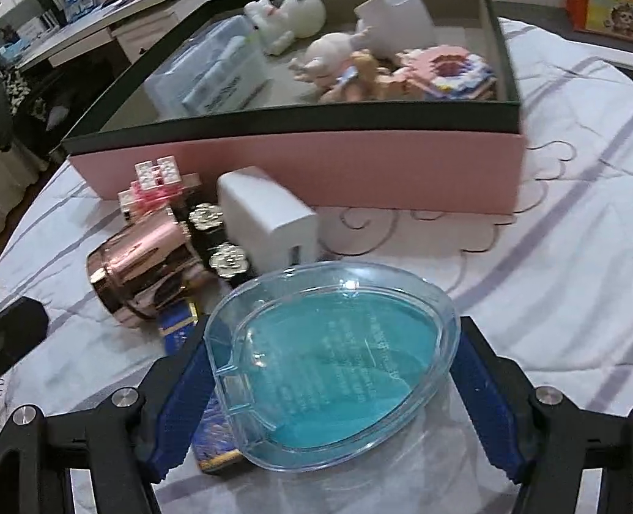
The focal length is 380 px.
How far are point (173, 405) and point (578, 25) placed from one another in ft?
4.075

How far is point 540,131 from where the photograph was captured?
177mm

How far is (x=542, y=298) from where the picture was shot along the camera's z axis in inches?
5.12

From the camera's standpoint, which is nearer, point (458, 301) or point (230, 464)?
point (230, 464)

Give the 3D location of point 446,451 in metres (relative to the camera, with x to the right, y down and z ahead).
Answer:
(0.043, 0.067, 0.112)

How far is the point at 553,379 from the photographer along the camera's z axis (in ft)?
0.366

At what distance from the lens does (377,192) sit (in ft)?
0.563

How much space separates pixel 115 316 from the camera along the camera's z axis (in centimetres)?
15.9

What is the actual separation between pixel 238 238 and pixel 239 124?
2.03 inches

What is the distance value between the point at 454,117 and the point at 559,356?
0.099m

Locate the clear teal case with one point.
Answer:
(332, 361)

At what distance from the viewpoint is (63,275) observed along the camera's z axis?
0.219m

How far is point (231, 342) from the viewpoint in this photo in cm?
11.6

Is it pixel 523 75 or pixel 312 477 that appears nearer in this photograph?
pixel 312 477

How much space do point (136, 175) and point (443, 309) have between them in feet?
0.660

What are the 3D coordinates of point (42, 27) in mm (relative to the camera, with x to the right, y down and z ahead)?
(-1756, -1379, 1559)

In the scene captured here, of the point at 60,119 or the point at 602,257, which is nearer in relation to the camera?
the point at 602,257

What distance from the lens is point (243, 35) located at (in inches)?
9.47
